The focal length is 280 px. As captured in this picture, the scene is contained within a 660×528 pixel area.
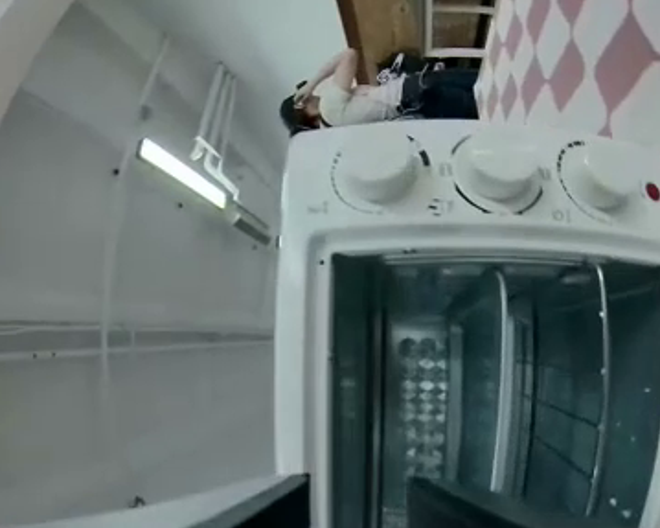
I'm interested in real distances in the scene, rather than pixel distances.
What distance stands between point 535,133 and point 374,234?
0.105 m

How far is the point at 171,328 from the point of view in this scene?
2.890 meters

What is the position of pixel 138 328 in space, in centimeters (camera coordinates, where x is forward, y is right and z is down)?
(249.8, -192.5, 53.4)

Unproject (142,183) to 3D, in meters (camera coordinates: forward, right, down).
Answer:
(2.739, -1.928, -0.923)

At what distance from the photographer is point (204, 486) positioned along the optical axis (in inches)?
111.00

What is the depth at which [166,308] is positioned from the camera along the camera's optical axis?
295.0cm

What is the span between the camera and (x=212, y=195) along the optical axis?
3034 millimetres

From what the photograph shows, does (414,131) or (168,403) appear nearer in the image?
(414,131)

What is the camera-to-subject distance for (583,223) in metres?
0.116

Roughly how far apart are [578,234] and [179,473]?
3.960 metres

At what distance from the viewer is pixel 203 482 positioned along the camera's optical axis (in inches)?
110.66

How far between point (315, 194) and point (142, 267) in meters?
3.206

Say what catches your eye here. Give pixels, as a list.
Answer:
- wire rack (568, 409)
- baking tray (512, 372)

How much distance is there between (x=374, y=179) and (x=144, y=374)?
330.3 cm

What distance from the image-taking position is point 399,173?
14.0 centimetres

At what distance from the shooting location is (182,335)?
3.128m

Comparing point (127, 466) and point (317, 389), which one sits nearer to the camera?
point (317, 389)
